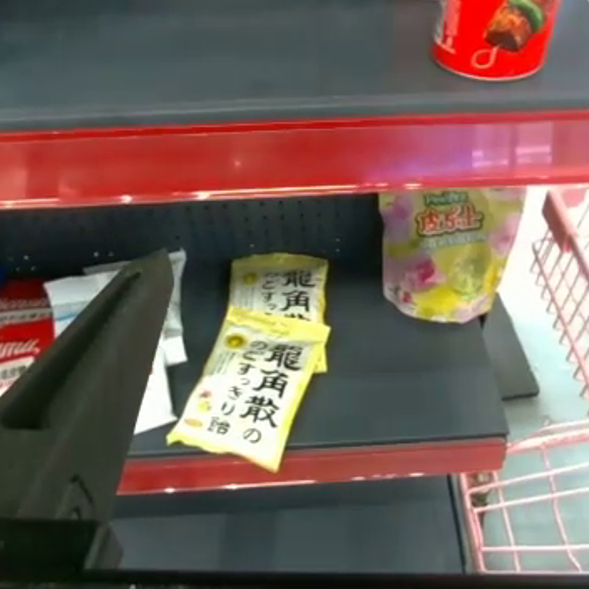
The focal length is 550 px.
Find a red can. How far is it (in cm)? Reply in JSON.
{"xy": [494, 27], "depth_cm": 28.8}
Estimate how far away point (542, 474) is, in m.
1.03
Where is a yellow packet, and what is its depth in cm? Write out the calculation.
Location: (265, 363)
Edges: (205, 368), (299, 404)
Size in the image = √((299 - 205)² + (404 - 368)²) = 101 px
Physical size ≈ 12.0 cm
Depth = focal length × physical size / size in the image = 550 × 12.0 / 101 = 65.3 cm
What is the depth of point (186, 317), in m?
0.72
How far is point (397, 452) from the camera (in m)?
0.61
